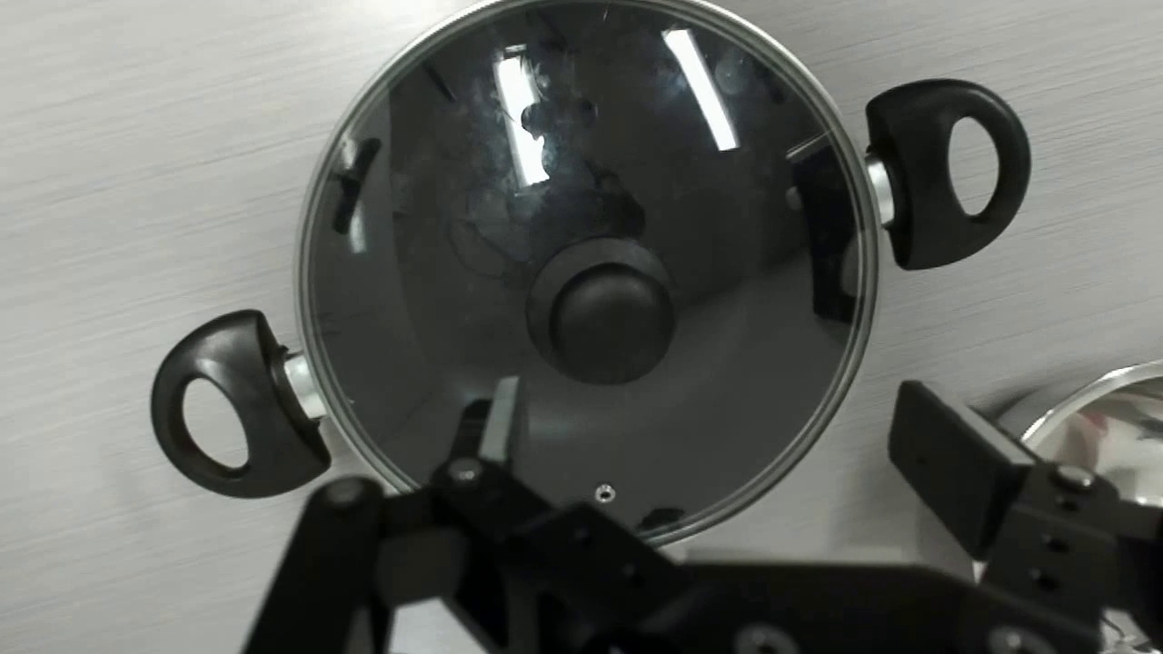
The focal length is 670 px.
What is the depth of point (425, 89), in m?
0.270
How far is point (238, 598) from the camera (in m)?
0.445
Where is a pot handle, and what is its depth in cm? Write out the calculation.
Location: (232, 352)
Endpoints: (195, 330), (263, 496)
Apparent size = √((263 − 195)² + (496 − 330)²) = 179 px
Actual size ≈ 8.0 cm
Depth = focal length × actual size ÷ apparent size = 670 × 8.0 ÷ 179 = 29.9 cm
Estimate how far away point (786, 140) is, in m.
0.270
